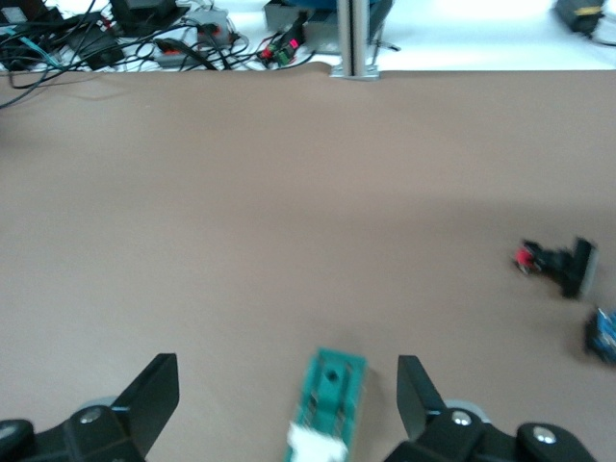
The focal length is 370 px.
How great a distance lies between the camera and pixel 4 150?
2.051 feet

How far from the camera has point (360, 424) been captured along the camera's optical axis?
300 mm

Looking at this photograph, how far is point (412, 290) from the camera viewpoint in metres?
0.373

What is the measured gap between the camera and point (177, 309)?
389 mm

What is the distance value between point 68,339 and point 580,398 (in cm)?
47.3

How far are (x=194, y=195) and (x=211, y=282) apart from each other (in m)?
0.147

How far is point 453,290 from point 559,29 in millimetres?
634

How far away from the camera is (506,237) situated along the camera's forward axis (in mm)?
401

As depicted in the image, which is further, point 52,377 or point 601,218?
point 601,218

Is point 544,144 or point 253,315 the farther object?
point 544,144

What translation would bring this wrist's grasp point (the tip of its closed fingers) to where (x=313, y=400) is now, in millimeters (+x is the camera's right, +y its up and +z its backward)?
(12, -64, -119)

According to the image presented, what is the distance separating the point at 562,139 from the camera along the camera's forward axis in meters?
0.489

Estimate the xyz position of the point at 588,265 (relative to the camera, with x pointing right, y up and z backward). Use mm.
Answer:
(252, -27, -335)

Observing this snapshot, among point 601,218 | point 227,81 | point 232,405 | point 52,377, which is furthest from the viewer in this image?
point 227,81

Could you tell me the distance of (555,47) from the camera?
653 mm

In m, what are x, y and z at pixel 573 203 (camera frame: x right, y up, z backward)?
(0.297, 0.036, -0.419)

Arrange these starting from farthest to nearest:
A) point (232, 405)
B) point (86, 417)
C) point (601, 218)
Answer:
point (601, 218)
point (232, 405)
point (86, 417)

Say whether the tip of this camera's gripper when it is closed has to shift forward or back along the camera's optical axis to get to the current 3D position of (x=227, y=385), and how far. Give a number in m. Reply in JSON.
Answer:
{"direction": "forward", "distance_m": 0.169}

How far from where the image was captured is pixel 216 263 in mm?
421

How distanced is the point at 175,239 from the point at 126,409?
0.358 meters

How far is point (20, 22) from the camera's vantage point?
889 millimetres

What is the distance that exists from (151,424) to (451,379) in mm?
263

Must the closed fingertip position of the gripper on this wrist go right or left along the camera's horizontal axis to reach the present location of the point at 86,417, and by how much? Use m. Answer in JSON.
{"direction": "left", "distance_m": 0.053}

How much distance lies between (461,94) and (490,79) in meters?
0.066

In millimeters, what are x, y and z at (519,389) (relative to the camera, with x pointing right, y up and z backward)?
(171, -127, -304)

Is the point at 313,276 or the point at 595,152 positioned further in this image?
the point at 595,152

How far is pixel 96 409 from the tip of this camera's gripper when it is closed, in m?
0.077
